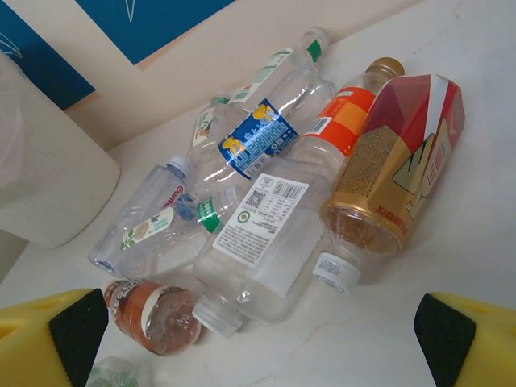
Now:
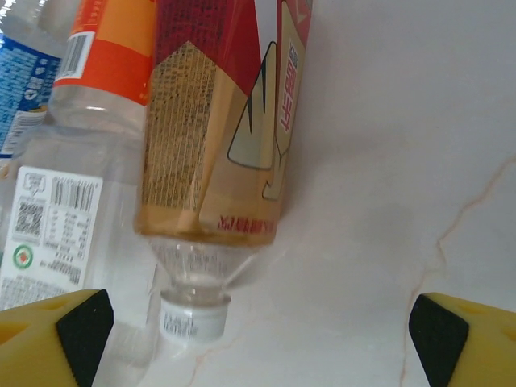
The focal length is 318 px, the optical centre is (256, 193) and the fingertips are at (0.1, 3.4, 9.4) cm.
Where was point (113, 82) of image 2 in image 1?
[334, 140]
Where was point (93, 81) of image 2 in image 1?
[325, 137]
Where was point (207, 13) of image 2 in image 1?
[399, 115]
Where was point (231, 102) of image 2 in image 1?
[402, 153]
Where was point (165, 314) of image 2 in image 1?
[322, 259]
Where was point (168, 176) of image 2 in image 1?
[355, 180]
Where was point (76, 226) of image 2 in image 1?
[283, 205]
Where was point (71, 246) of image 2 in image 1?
[275, 215]
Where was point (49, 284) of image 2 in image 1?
[253, 233]
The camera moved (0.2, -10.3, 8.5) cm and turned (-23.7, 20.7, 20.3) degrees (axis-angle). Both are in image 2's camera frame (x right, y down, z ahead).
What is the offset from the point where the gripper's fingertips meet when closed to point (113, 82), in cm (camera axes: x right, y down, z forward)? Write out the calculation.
Match in image 1: (334, 140)
Lens distortion: small
With the camera's turn undone = (334, 140) rotated by (23.7, -20.7, -20.3) degrees = (168, -19)
Shift in y = -19 − 82 = -101 px
Pixels from centre = -19 − 193 = -212 px
Depth = (focal length × move down − pixels from centre × move ahead) / shift = (318 × (-10.3) − (-212) × 8.5) / (-101) = (-3275.4 − (-1802)) / (-101) = -1473.4 / (-101) = 14.6 cm
Right of the camera = (x − centre x) × depth / focal length = (113 − 256) × 14.6 / 318 = -6.6 cm
Down from the camera = (y − centre y) × depth / focal length = (82 − 193) × 14.6 / 318 = -5.1 cm
Offset = (right, down, depth) − fingertips = (-6.6, -5.1, 14.6) − (0.1, 3.4, 9.4) = (-6.7, -8.5, 5.2) cm
Between the fingers? no
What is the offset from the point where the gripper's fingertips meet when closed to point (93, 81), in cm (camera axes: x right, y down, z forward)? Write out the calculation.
Match in image 1: (325, 137)
Lens distortion: small
With the camera's turn undone = (325, 137) rotated by (23.7, -20.7, -20.3) degrees = (156, -21)
Shift in y = -21 − 81 = -102 px
Pixels from centre = -21 − 193 = -214 px
Depth = (focal length × move down − pixels from centre × move ahead) / shift = (318 × (-10.3) − (-214) × 8.5) / (-102) = (-3275.4 − (-1819)) / (-102) = -1456.4 / (-102) = 14.3 cm
Right of the camera = (x − centre x) × depth / focal length = (93 − 256) × 14.3 / 318 = -7.3 cm
Down from the camera = (y − centre y) × depth / focal length = (81 − 193) × 14.3 / 318 = -5.0 cm
Offset = (right, down, depth) − fingertips = (-7.3, -5.0, 14.3) − (0.1, 3.4, 9.4) = (-7.4, -8.4, 4.9) cm
Between the fingers? no
